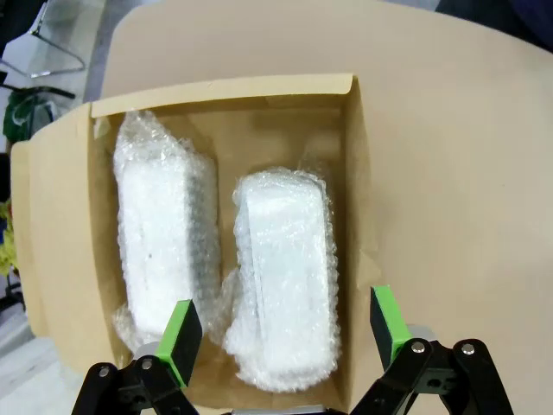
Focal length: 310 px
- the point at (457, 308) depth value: 265 millimetres
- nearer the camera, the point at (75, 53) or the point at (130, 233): the point at (130, 233)
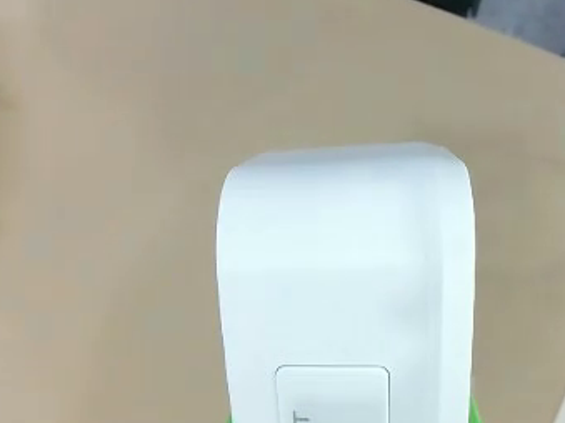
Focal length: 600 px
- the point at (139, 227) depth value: 475 millimetres
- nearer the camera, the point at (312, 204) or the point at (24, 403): the point at (312, 204)
